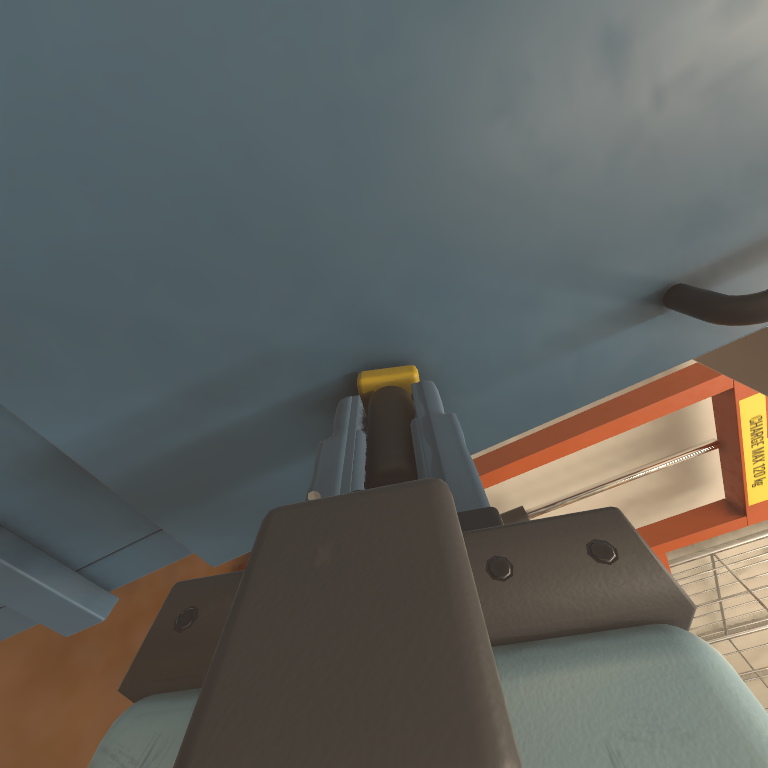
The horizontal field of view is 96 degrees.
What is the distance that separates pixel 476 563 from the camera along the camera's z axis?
0.206ft

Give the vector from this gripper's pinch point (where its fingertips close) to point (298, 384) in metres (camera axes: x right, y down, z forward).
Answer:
(-0.048, -0.014, 0.021)

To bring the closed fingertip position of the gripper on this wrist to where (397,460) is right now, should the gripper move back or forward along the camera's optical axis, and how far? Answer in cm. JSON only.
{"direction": "back", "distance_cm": 4.4}

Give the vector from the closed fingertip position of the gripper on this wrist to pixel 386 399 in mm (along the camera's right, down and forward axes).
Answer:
(-2, -7, -8)

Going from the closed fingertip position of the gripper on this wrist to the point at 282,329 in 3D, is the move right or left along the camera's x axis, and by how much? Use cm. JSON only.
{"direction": "left", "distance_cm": 5.3}

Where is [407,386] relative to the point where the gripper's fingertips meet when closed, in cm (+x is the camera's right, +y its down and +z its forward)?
(0.8, -1.3, 0.5)

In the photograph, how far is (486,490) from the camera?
112.8 cm

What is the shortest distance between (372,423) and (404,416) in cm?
1.3

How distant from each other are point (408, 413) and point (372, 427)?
17 mm

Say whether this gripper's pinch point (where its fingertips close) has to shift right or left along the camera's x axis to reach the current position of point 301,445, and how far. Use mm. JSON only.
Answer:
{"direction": "left", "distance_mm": 51}

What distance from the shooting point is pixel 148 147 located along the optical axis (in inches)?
5.13

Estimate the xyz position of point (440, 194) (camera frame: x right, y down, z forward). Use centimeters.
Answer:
(2.3, -7.7, 13.9)

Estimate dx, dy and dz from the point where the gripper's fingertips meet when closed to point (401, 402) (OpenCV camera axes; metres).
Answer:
(0.004, -0.006, -0.010)

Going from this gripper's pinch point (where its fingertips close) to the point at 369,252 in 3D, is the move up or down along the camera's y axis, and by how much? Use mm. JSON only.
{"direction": "up", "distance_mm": 71}

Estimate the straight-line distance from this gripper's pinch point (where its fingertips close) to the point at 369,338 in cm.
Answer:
3.9

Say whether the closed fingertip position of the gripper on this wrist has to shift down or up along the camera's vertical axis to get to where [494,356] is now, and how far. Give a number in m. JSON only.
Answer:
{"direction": "up", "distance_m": 0.028}

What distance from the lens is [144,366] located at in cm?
17.2

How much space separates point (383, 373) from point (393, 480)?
0.062 meters

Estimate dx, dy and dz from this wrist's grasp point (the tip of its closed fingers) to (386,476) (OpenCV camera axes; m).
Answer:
(-0.003, 0.017, -0.044)

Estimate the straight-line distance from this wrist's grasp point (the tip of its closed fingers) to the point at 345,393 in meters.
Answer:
0.035
